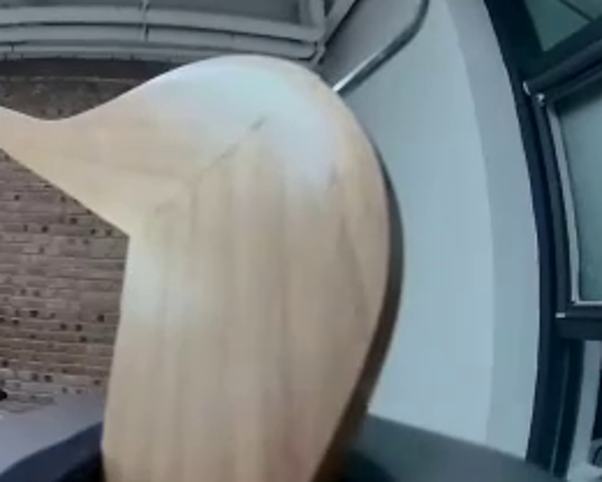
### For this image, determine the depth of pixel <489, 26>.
Close to 4 feet.

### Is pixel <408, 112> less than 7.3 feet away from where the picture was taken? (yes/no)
yes

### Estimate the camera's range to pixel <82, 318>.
5 feet.

